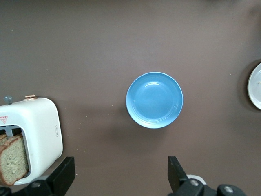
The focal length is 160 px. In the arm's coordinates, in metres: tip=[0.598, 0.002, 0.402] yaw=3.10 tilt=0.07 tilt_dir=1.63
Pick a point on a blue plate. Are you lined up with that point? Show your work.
Blue plate: pixel (154, 100)
Going straight down, the gripper lands at: (128, 99)
Offset right in the picture ≈ 0.091 m
Offset up in the picture ≈ -0.008 m
Picture right, in the arm's axes = (cos(yaw), sin(yaw)) = (cos(3.10), sin(3.10)) = (-0.999, 0.042)
Picture up, in the arm's axes = (-sin(yaw), cos(yaw)) = (-0.042, -0.999)
Move = offset right × picture right + offset up × picture up = 0.091 × (-0.999, 0.042) + (-0.008) × (-0.042, -0.999) = (-0.091, 0.012) m
Goal = tip + move = (0.598, 0.002) + (-0.091, 0.012) = (0.507, 0.014) m
Length of the move = √((-0.091)² + 0.012²) = 0.092 m
Lined up (within 0.02 m)? 0.092 ≥ 0.02, so no
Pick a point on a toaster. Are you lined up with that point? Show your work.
Toaster: pixel (35, 135)
Going straight down, the gripper lands at: (128, 99)
Offset right in the picture ≈ -0.252 m
Offset up in the picture ≈ -0.073 m
Picture right, in the arm's axes = (cos(yaw), sin(yaw)) = (cos(3.10), sin(3.10)) = (-0.999, 0.042)
Picture up, in the arm's axes = (-sin(yaw), cos(yaw)) = (-0.042, -0.999)
Move = offset right × picture right + offset up × picture up = -0.252 × (-0.999, 0.042) + (-0.073) × (-0.042, -0.999) = (0.255, 0.062) m
Goal = tip + move = (0.598, 0.002) + (0.255, 0.062) = (0.853, 0.064) m
Length of the move = √(0.255² + 0.062²) = 0.262 m
Lined up (within 0.02 m)? 0.262 ≥ 0.02, so no
